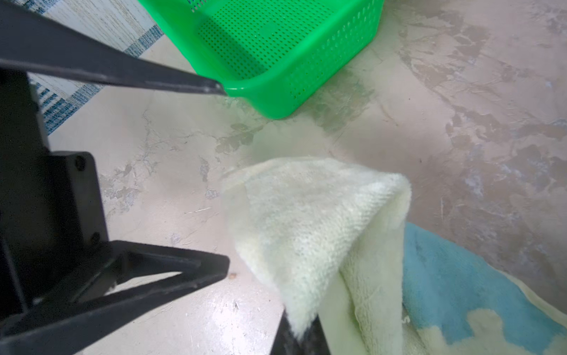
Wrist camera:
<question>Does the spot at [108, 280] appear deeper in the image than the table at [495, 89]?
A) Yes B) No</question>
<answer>B</answer>
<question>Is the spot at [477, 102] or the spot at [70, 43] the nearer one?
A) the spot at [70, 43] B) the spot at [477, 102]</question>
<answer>A</answer>
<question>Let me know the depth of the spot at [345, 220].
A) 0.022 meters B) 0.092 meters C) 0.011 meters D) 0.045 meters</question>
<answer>B</answer>
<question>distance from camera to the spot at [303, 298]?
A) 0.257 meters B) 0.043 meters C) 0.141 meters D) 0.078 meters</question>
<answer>D</answer>
